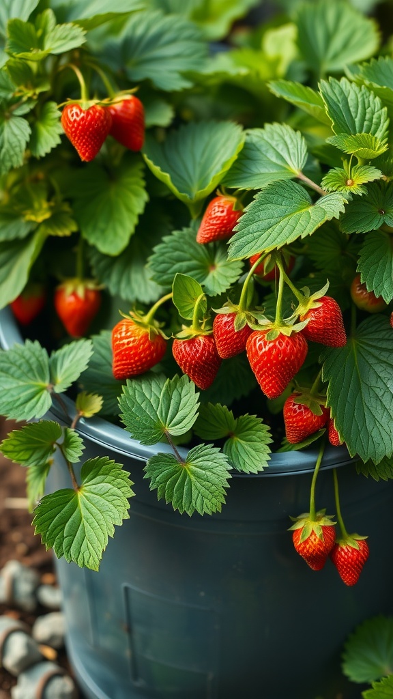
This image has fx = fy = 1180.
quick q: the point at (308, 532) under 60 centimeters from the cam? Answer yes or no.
no
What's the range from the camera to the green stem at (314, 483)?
~74 centimeters
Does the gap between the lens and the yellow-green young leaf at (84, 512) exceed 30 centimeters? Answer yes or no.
yes
